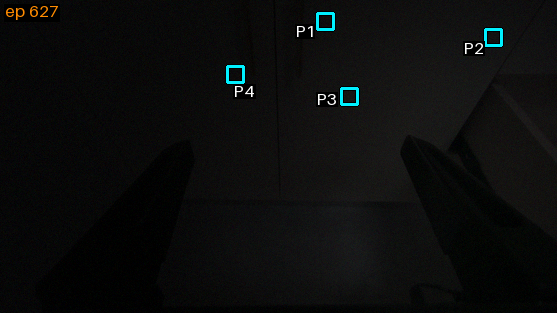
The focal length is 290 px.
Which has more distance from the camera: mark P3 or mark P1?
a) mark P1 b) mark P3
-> b
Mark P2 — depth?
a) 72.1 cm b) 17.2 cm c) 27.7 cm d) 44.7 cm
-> d
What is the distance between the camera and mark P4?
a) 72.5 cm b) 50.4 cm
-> b
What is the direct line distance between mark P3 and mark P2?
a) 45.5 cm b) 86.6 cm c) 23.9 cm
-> c
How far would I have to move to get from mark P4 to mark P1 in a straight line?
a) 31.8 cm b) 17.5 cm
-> b
